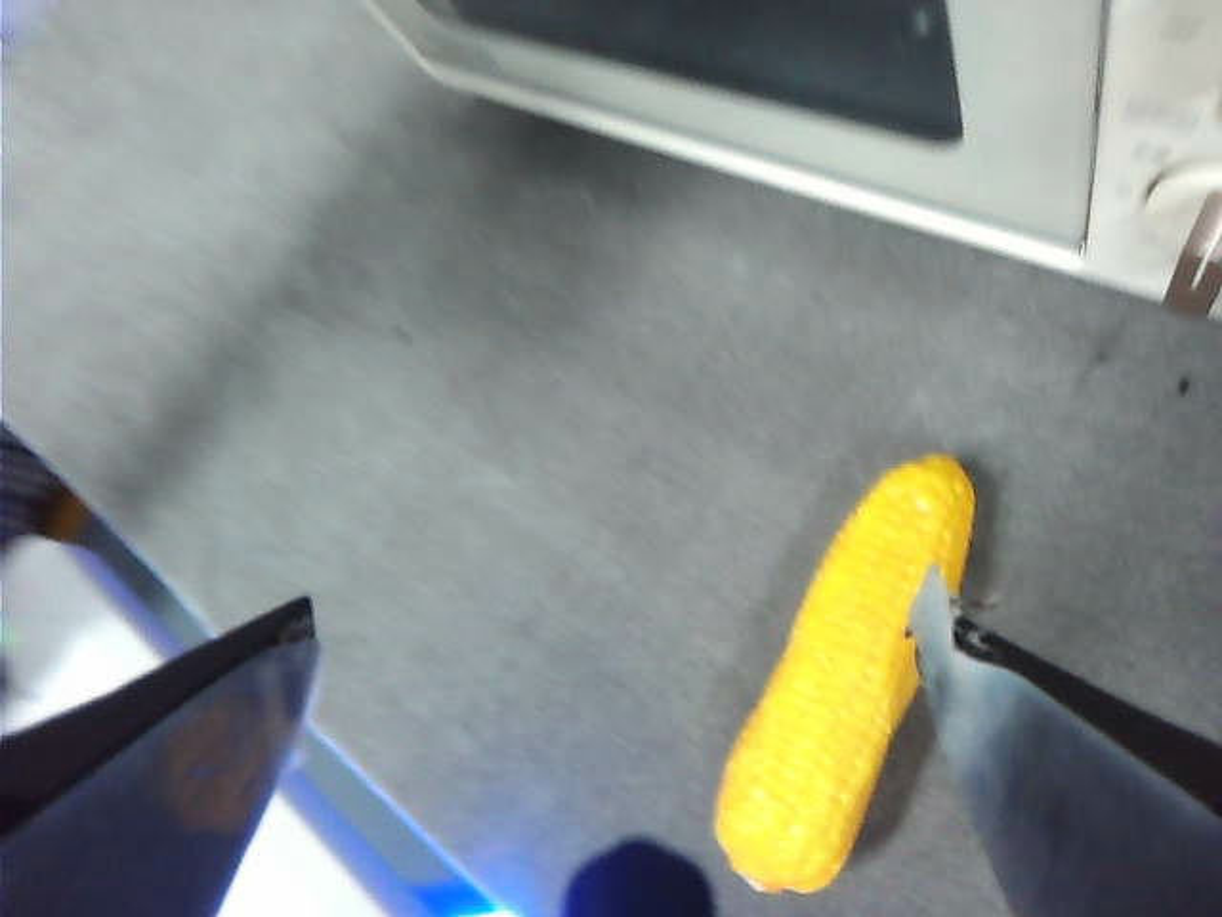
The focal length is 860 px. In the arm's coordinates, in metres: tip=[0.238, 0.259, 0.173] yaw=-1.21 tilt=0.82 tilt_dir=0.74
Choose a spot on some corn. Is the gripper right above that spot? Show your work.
Corn: at (804, 765)
Spot straight below the gripper: (785, 703)
Gap right in the image ≈ 0.004 m
Gap up in the image ≈ -0.017 m
Image right, in the arm's axes = (cos(yaw), sin(yaw)) = (cos(-1.21), sin(-1.21)) = (0.353, -0.936)
Image up, in the arm's axes = (-sin(yaw), cos(yaw)) = (0.936, 0.353)
Move = gap right * image right + gap up * image up = 0.004 * (0.353, -0.936) + (-0.017) * (0.936, 0.353) = (-0.015, -0.010) m
New position = tip + move = (0.238, 0.259) + (-0.015, -0.010) = (0.223, 0.249) m
Length of the move = sqrt((-0.015)^2 + (-0.010)^2) = 0.018 m
Lined up (within 0.02 m)? 0.018 < 0.02, so yes
